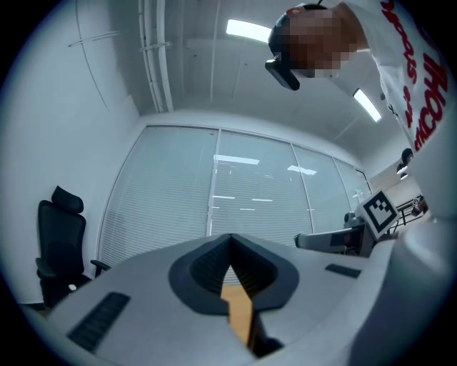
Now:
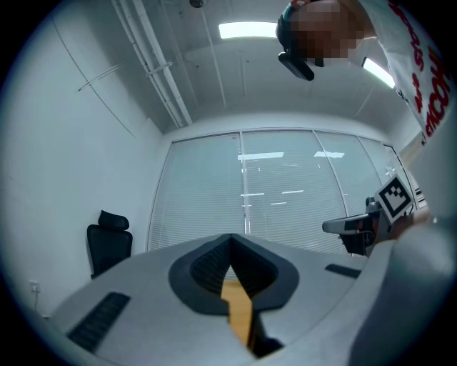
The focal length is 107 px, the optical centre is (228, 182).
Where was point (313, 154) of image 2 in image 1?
[286, 167]
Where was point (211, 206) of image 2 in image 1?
[172, 202]
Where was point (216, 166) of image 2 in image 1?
[187, 160]
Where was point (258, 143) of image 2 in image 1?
[235, 144]
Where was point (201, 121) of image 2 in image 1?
[183, 111]
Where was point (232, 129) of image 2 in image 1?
[212, 125]
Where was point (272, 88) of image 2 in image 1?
[262, 97]
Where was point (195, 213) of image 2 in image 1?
[154, 206]
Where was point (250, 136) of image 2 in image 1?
[229, 136]
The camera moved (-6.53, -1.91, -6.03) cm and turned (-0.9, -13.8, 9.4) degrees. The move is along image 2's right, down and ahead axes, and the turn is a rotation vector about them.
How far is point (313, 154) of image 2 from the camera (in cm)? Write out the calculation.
Same point in image 1: (286, 167)
Lens distortion: too large to triangulate
Estimated depth ≈ 105.8 cm
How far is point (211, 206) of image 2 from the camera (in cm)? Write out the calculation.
Same point in image 1: (172, 202)
Lens distortion: too large to triangulate
Estimated depth ≈ 101.0 cm
